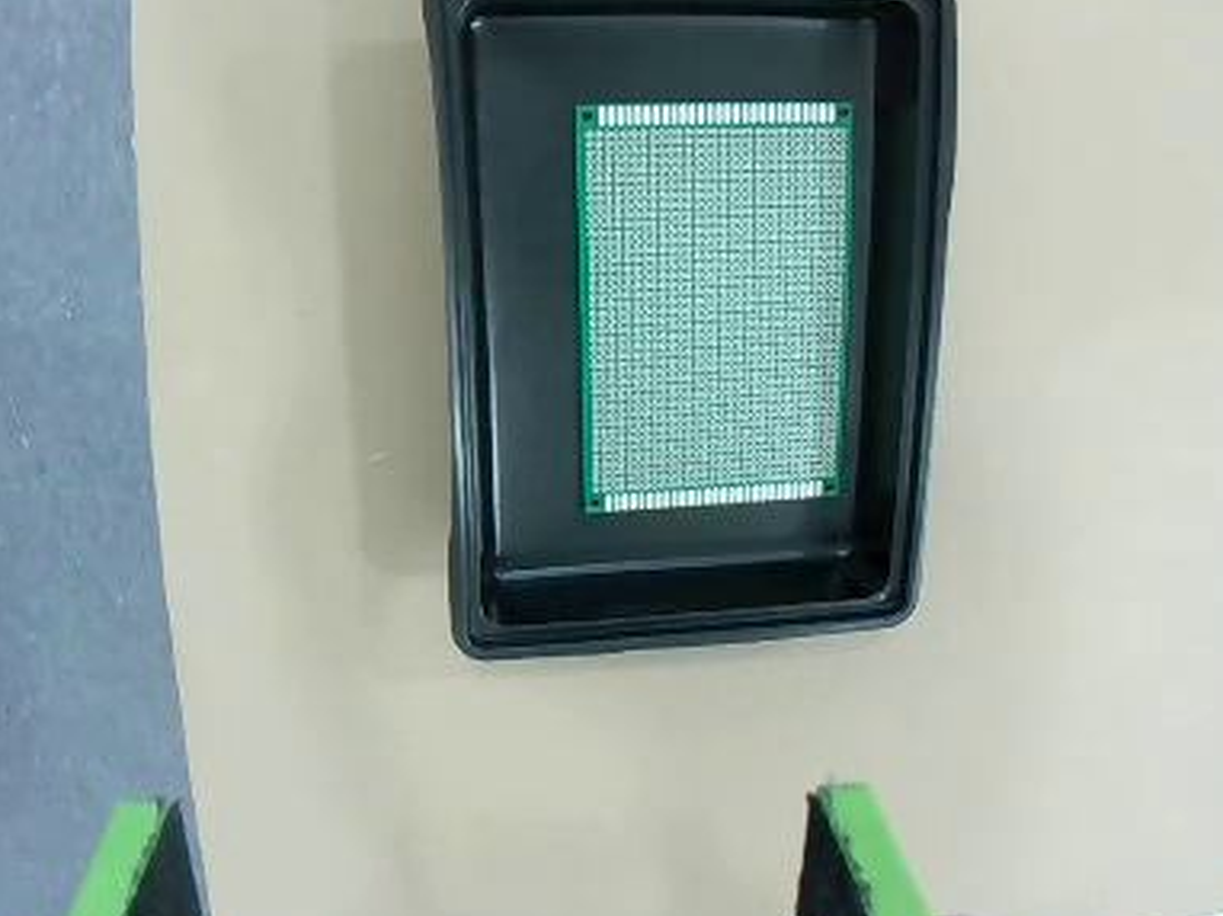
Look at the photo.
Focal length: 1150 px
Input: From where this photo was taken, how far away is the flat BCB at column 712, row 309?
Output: 12.8 inches.
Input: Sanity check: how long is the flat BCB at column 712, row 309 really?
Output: 4.7 inches.
